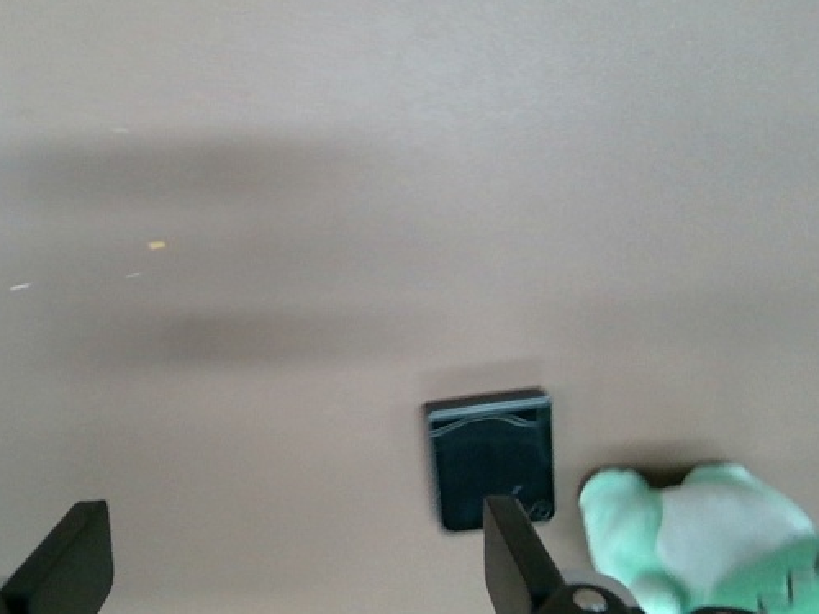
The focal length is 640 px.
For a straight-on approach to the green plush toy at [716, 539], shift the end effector 193 millimeters to the right and 81 millimeters down.
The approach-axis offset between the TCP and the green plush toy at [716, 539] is 128 millimeters.
